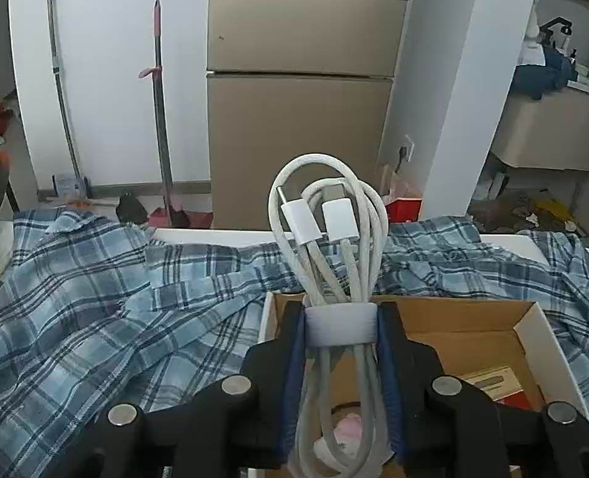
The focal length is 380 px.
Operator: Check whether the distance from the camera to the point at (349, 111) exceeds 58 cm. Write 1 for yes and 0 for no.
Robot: 1
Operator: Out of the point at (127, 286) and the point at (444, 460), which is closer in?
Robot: The point at (444, 460)
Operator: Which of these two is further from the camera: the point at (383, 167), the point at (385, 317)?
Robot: The point at (383, 167)
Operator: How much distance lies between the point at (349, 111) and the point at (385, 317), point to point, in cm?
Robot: 102.4 cm
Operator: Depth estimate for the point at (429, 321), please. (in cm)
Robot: 30.8 cm
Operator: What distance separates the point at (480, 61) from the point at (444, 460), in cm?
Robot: 130.2 cm
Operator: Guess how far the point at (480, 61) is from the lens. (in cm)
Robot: 104.8 cm
